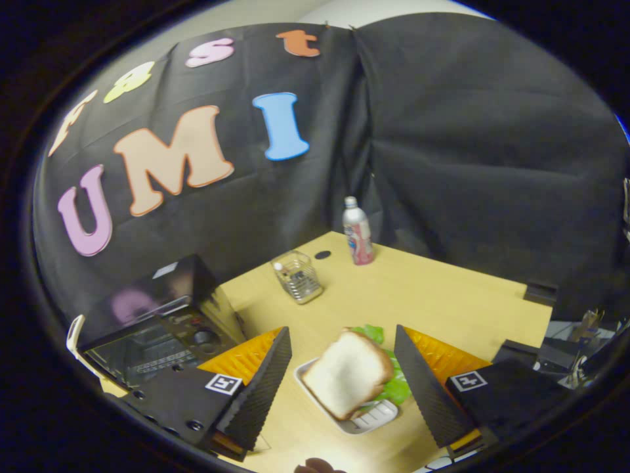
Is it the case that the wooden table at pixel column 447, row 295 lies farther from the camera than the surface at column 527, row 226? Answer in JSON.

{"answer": false}

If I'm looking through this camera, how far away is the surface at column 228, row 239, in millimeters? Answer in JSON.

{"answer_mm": 695}

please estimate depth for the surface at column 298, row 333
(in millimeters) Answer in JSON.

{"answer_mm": 362}

